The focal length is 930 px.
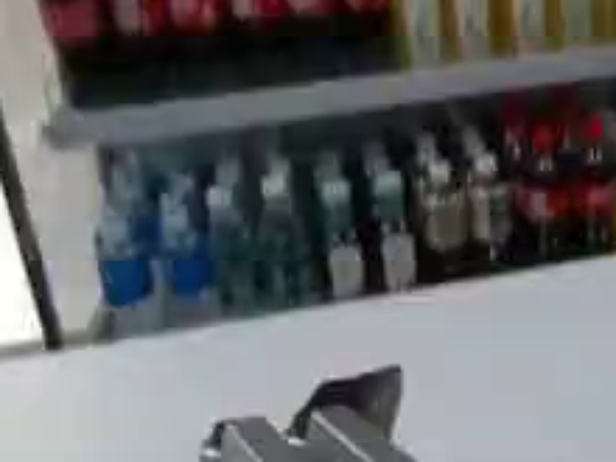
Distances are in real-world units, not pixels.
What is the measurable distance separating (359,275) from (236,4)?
1.332 ft

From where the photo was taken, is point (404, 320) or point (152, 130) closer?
point (404, 320)

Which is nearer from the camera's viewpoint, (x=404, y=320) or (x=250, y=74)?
(x=404, y=320)

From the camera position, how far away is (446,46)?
1.239 meters

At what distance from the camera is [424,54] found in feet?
4.062

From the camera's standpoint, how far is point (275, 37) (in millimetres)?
1244

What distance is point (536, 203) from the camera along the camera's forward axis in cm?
130.5

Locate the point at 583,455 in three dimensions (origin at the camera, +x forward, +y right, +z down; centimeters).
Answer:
(37.9, 11.5, 9.5)

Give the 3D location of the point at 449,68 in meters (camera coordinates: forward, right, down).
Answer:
(1.224, 0.189, -0.217)

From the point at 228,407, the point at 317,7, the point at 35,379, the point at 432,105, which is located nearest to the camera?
the point at 228,407

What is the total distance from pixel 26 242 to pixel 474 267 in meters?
0.581

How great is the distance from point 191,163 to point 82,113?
249 millimetres

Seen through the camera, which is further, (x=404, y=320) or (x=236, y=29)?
(x=236, y=29)

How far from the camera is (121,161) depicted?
60.52 inches

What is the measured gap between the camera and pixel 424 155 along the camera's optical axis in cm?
138.7

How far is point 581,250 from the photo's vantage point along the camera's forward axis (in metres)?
1.337

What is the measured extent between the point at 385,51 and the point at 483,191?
239 millimetres

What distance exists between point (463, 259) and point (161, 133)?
45.0 cm

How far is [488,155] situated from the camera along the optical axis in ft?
4.429

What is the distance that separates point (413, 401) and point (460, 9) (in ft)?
2.875

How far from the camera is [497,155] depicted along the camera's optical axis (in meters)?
1.359

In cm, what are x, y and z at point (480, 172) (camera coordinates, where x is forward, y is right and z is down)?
(129.9, 24.4, -8.3)

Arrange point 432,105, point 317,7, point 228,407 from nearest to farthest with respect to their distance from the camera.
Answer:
point 228,407
point 317,7
point 432,105
